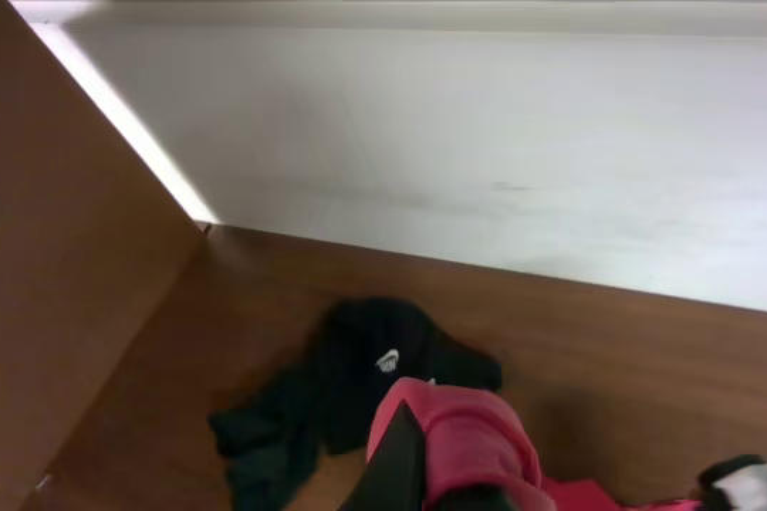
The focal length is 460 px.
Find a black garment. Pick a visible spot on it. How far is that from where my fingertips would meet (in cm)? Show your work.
Where the fingertips would meet: at (429, 419), depth ≈ 9.5 cm
Black garment: at (381, 342), depth ≈ 59.5 cm
Forward = object depth − fingertip depth = 59.5 − 9.5 = 50.0 cm
Right of the fingertips ≈ -6.7 cm
Down from the fingertips ≈ 7.8 cm
Straight-line distance = √(forward² + right² + down²) = √(50.0² + (-6.7)² + 7.8²) = 51.0 cm
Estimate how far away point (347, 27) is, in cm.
42.0
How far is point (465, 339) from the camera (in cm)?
61.5
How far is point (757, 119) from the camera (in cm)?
38.2
